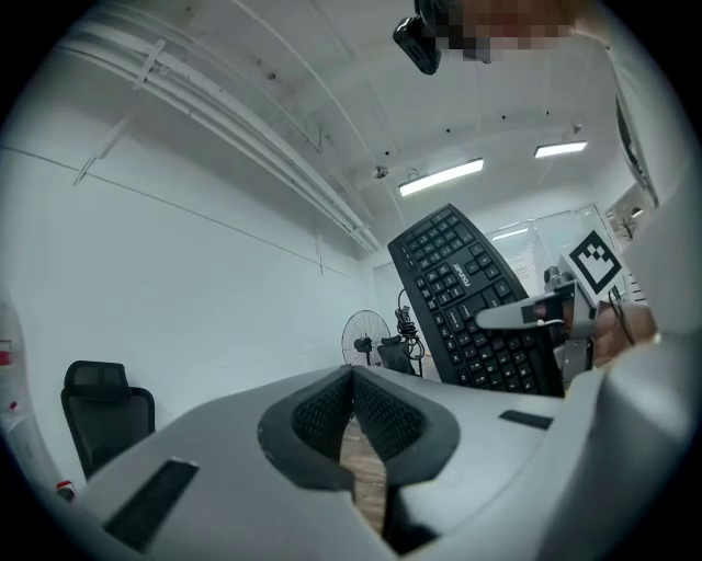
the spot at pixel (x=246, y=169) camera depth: 135.7 centimeters
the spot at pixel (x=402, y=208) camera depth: 294.0 centimeters
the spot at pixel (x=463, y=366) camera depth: 17.9 centimeters
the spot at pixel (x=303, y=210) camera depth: 211.5 centimeters
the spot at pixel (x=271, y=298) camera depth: 135.0 centimeters
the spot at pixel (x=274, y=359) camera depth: 120.0 centimeters
